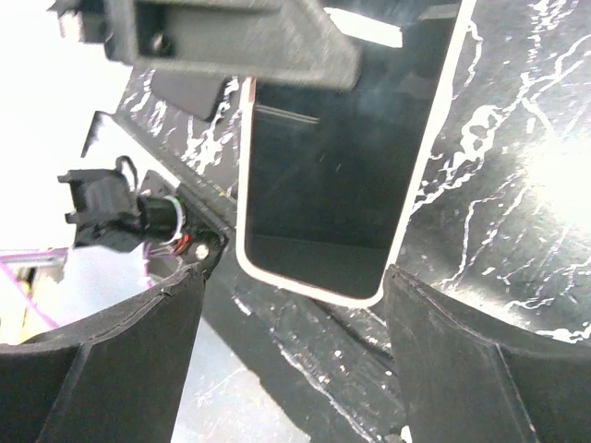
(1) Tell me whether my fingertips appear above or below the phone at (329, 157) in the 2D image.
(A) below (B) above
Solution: A
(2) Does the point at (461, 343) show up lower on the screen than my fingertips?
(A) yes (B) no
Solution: A
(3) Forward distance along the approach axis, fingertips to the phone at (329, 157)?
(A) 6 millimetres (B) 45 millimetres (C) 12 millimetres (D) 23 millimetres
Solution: B
